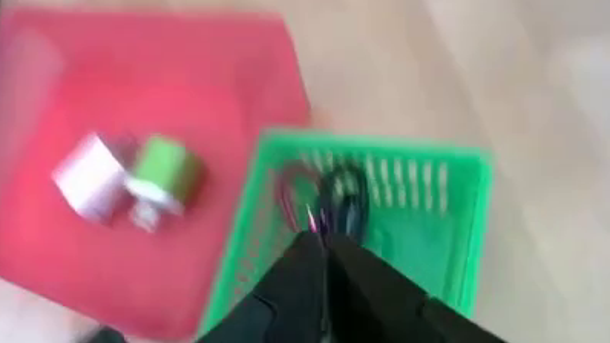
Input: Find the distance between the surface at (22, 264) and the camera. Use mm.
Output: 324mm
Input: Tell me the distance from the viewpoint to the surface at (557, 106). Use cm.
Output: 27.0cm
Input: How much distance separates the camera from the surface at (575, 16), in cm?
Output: 28.7cm
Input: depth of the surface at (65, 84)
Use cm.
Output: 37.7cm
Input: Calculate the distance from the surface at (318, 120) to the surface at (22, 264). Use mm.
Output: 223mm
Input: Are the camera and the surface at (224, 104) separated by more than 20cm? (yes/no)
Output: yes
